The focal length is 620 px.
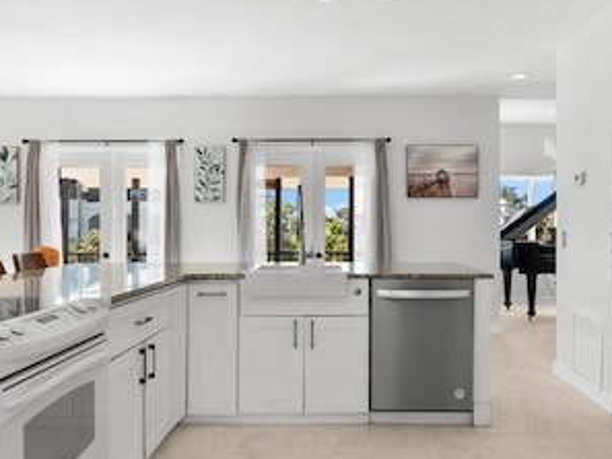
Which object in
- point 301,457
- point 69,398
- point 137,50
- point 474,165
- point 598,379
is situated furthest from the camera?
point 474,165

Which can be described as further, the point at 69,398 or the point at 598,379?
the point at 598,379

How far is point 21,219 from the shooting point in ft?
23.9

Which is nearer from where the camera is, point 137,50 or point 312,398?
point 312,398

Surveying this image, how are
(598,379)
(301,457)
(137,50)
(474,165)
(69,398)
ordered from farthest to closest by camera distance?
(474,165) > (137,50) > (598,379) > (301,457) > (69,398)

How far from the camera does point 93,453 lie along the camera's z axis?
222 centimetres

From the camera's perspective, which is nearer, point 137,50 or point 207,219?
point 137,50

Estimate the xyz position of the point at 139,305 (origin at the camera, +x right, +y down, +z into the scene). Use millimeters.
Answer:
(-768, 352, 2877)

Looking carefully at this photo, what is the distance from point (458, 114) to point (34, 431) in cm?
627

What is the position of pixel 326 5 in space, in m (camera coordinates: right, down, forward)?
(0.13, -1.45, 4.03)

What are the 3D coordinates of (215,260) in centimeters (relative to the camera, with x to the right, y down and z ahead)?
(-105, 36, 725)

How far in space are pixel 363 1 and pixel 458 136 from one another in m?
3.52

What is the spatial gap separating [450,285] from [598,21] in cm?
216

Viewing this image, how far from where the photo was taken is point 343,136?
721 centimetres

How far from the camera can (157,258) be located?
286 inches

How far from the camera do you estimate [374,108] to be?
722cm

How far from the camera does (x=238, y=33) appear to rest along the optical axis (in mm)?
4675

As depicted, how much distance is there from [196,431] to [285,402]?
0.54 metres

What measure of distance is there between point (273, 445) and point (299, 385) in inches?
17.4

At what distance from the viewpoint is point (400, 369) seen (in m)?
3.69

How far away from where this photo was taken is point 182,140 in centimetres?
726

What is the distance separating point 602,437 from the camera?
349 centimetres

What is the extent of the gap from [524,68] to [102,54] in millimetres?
3753
